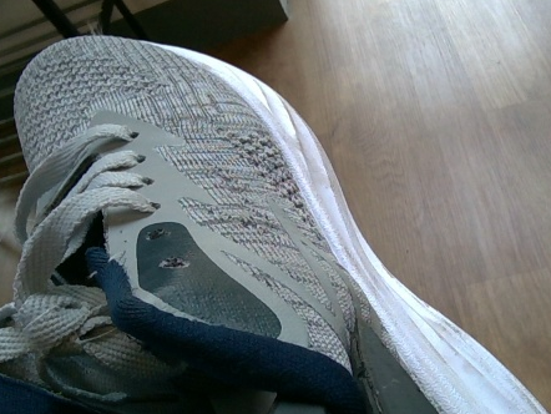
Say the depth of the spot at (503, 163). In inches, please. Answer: 25.7
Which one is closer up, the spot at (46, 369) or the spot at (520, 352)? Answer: spot at (46, 369)
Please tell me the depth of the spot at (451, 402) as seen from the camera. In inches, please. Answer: 4.2
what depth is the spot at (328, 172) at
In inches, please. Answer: 7.5
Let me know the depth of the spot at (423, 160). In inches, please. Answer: 27.4
